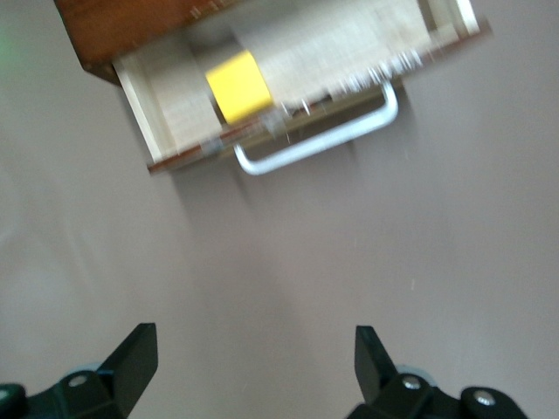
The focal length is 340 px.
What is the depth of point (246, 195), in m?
0.502
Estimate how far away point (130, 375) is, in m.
0.123
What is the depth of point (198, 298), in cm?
52.8
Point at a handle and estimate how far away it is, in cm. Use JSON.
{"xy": [379, 118], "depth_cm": 29.4}
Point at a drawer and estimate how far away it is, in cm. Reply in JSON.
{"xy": [328, 56], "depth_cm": 35.3}
